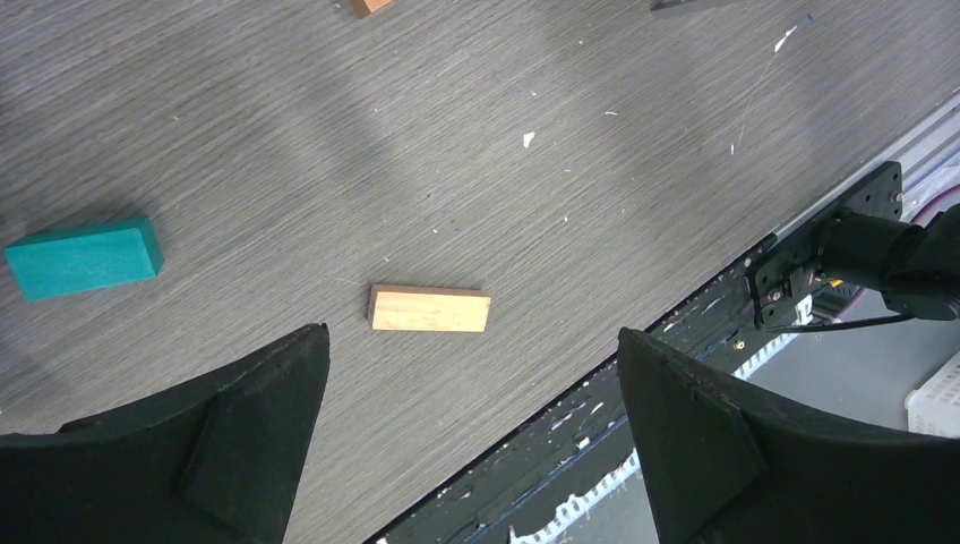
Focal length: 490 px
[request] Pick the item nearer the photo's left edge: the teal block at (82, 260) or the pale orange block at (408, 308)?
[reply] The teal block
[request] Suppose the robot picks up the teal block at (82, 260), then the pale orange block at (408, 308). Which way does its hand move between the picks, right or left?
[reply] Right
